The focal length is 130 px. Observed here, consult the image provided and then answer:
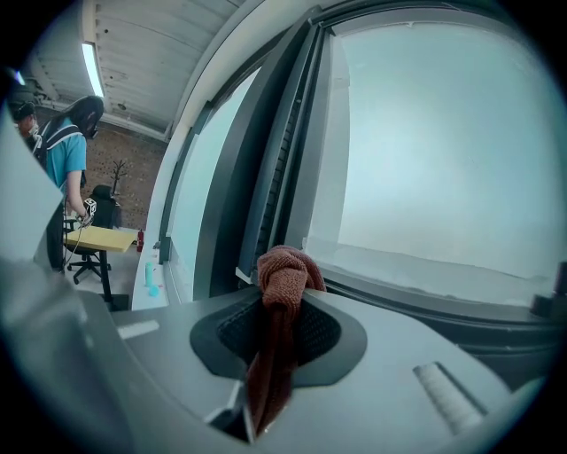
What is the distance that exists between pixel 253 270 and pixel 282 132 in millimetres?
173

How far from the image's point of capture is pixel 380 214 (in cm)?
14.4

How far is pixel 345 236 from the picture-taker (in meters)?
0.169

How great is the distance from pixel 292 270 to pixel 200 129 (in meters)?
2.143

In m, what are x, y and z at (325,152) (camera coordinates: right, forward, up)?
(0.070, 0.203, 0.117)

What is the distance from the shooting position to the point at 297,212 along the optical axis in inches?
6.95

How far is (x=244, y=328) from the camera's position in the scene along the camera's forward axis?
0.068 metres

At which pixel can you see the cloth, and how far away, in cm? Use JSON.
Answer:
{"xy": [282, 282], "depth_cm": 8.5}

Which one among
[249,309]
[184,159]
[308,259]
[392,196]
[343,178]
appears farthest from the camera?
[184,159]

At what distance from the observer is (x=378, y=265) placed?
0.136m

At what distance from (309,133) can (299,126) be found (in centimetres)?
1.9

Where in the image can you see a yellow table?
(98, 237)

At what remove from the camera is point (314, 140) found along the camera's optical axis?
0.610 ft

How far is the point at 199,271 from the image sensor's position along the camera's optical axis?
176 millimetres

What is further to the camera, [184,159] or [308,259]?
[184,159]

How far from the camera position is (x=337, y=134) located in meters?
0.194

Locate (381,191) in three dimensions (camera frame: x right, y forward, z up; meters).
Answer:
(0.125, 0.146, 0.041)

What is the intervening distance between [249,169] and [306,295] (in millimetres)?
154

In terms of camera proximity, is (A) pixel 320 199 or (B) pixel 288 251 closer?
(B) pixel 288 251
